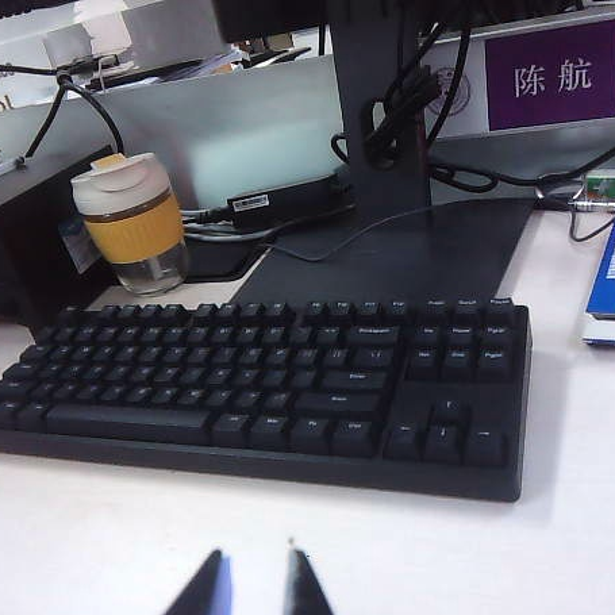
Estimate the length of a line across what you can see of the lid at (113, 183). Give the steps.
True size ≈ 8.2 cm
Endpoints: (73, 197), (163, 167)
Size in the image = √((163 - 73)² + (197 - 167)²) = 95 px
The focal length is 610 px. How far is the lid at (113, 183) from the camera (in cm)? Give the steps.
Distance from the camera = focal length × true size / size in the image = 610 × 8.2 / 95 = 52.7 cm
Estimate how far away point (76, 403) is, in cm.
39.0
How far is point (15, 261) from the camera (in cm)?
52.5
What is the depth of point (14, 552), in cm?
32.8
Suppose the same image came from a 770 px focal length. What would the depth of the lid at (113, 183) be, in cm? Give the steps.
Distance from the camera = focal length × true size / size in the image = 770 × 8.2 / 95 = 66.5 cm
